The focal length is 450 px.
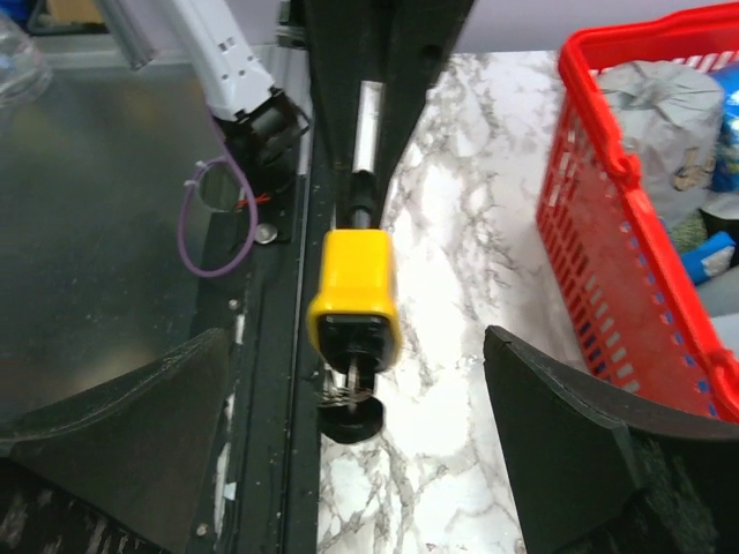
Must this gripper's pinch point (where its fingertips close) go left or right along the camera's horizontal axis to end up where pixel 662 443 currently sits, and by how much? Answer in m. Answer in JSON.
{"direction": "right", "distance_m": 0.044}

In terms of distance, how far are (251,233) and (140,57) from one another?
0.436 m

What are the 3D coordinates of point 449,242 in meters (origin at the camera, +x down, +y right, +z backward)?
(-0.046, 0.097, -0.573)

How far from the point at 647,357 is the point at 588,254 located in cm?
11.1

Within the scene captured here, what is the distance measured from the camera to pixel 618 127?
32.9cm

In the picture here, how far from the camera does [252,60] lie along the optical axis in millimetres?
466

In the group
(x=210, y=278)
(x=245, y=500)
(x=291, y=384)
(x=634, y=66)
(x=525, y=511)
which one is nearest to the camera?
(x=525, y=511)

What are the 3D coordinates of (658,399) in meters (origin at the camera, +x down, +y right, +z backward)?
(0.094, 0.224, -0.351)

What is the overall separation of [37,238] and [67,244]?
1.80 inches

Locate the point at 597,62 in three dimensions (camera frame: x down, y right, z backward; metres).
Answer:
(-0.192, 0.199, -0.397)

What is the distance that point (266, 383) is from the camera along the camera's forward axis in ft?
1.651

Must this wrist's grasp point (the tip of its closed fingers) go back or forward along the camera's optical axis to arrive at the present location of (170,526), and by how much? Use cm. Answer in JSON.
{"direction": "back", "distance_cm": 4.3}

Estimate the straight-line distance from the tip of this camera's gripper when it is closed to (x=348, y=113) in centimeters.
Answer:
8.1

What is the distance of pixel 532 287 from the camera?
540mm

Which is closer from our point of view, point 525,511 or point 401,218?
point 525,511

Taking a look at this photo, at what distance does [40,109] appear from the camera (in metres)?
0.712

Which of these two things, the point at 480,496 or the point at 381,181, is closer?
the point at 381,181

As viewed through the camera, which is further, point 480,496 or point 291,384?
point 291,384

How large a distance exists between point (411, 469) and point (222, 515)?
19.4cm

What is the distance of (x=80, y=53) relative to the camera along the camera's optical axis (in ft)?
2.465

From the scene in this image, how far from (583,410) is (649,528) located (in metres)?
0.021

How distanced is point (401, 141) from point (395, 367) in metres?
0.366

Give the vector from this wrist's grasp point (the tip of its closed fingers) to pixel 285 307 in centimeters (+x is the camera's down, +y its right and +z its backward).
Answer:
(1.4, -9.8, -39.5)

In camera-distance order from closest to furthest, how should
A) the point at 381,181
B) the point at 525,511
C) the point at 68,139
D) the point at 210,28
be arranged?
the point at 525,511
the point at 381,181
the point at 210,28
the point at 68,139

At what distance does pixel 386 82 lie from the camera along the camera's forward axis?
158 mm

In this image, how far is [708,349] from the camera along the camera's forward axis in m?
0.263

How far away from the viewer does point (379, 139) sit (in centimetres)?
17.0
